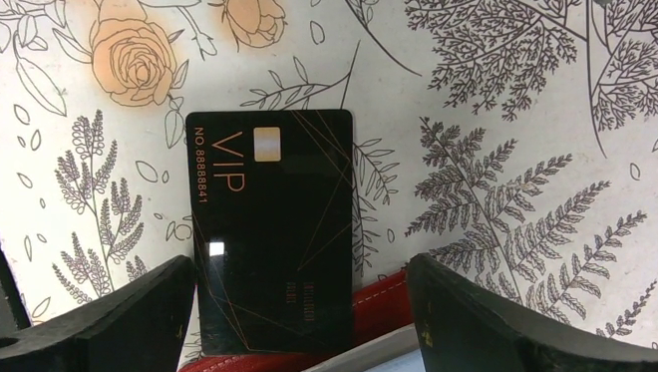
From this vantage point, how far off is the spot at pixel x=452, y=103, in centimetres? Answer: About 14.5 centimetres.
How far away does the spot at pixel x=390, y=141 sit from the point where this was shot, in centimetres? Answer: About 14.6 centimetres.
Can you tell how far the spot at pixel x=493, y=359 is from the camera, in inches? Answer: About 3.2 inches.
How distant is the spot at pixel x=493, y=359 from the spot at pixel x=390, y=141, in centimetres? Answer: About 8.0 centimetres.
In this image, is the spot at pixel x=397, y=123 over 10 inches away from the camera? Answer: Nope.
